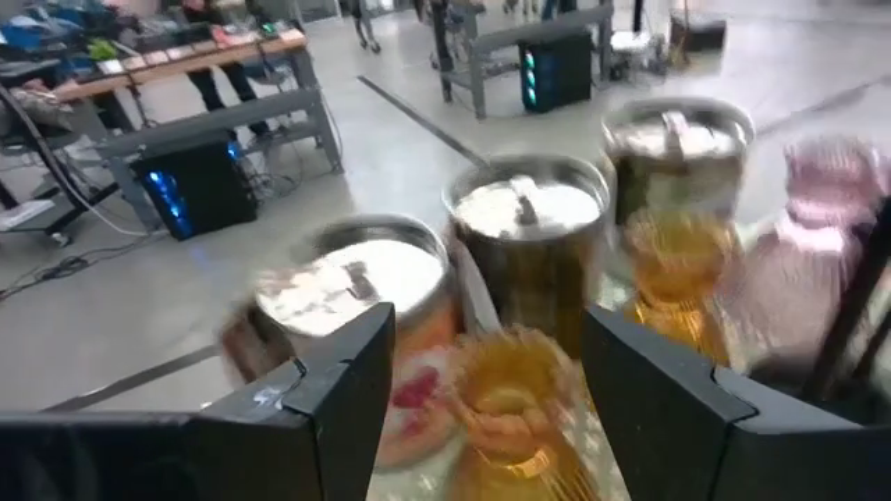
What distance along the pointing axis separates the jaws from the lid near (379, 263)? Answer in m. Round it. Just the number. 0.08
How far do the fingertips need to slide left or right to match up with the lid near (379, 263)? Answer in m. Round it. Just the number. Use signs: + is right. -0.04
